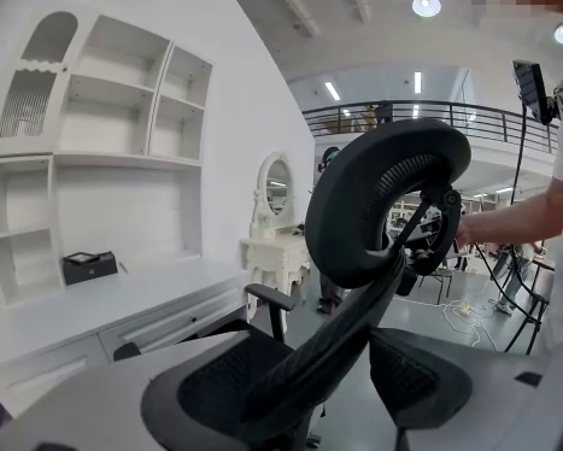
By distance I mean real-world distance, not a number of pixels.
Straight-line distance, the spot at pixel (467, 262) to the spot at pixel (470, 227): 432 centimeters.
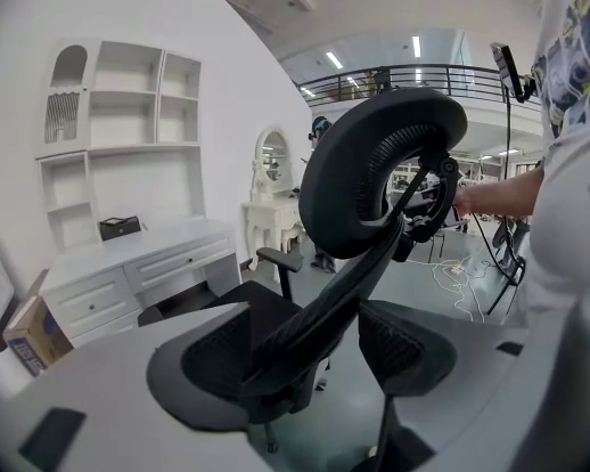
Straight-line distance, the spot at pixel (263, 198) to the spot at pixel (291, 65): 617 centimeters.
